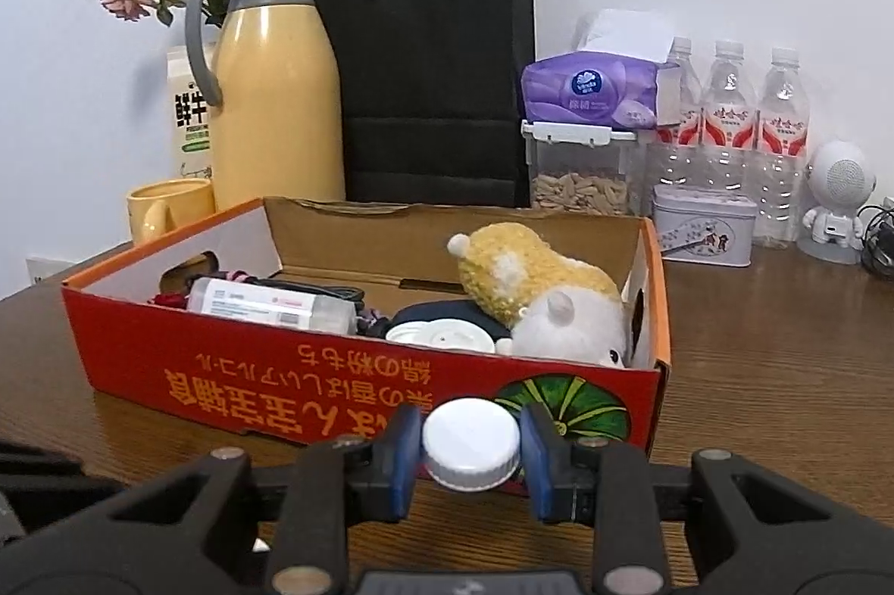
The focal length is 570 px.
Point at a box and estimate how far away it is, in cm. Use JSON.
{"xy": [302, 387], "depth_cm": 23.5}
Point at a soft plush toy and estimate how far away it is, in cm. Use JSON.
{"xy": [559, 306], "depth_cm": 25.0}
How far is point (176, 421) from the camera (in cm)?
27.2
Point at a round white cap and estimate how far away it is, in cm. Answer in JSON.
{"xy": [470, 436], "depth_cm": 13.4}
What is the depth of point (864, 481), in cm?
21.6
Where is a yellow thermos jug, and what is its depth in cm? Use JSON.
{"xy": [269, 91], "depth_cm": 47.2}
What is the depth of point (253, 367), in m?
0.237
